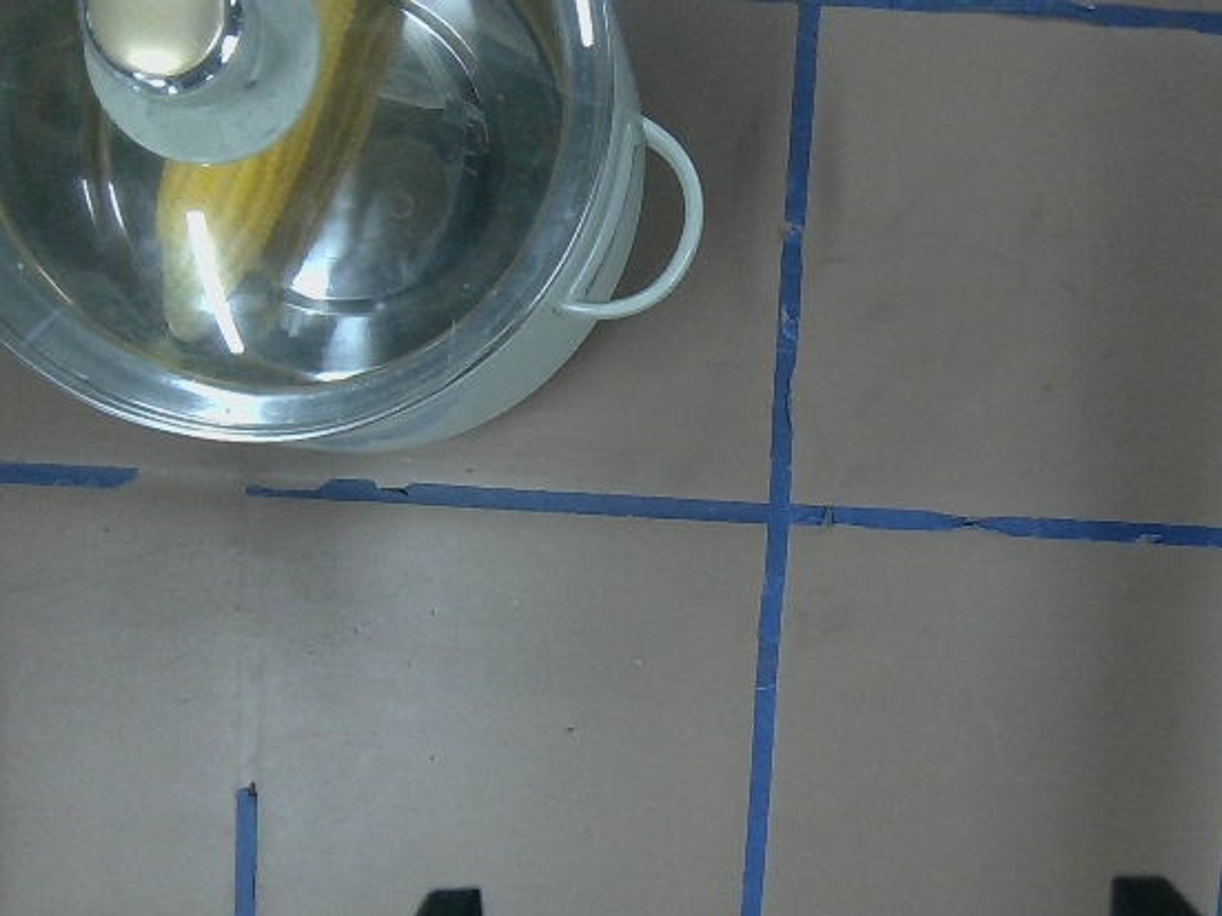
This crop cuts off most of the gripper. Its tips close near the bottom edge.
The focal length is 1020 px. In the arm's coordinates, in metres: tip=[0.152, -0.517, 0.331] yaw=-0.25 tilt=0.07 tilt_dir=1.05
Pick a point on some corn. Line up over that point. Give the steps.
Corn: pixel (262, 200)
Going straight down, the gripper lands at: (730, 635)
Error right in the picture ≈ -0.179 m
Error up in the picture ≈ 0.183 m
Picture right, in the arm's axes = (cos(yaw), sin(yaw)) = (cos(-0.25), sin(-0.25)) = (0.969, -0.247)
Picture up, in the arm's axes = (-sin(yaw), cos(yaw)) = (0.247, 0.969)
Move = error right * picture right + error up * picture up = -0.179 * (0.969, -0.247) + 0.183 * (0.247, 0.969) = (-0.128, 0.222) m
Goal = tip + move = (0.152, -0.517) + (-0.128, 0.222) = (0.024, -0.295) m
Distance to move = sqrt((-0.128)^2 + 0.222^2) = 0.256 m
Lined up already (within 0.02 m)? 0.256 >= 0.02, so no
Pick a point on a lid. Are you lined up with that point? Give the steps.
Lid: pixel (298, 287)
Going straight down, the gripper lands at: (730, 635)
Error right in the picture ≈ -0.177 m
Error up in the picture ≈ 0.156 m
Picture right, in the arm's axes = (cos(yaw), sin(yaw)) = (cos(-0.25), sin(-0.25)) = (0.969, -0.247)
Picture up, in the arm's axes = (-sin(yaw), cos(yaw)) = (0.247, 0.969)
Move = error right * picture right + error up * picture up = -0.177 * (0.969, -0.247) + 0.156 * (0.247, 0.969) = (-0.133, 0.195) m
Goal = tip + move = (0.152, -0.517) + (-0.133, 0.195) = (0.019, -0.322) m
Distance to move = sqrt((-0.133)^2 + 0.195^2) = 0.236 m
Lined up (within 0.02 m)? 0.236 >= 0.02, so no
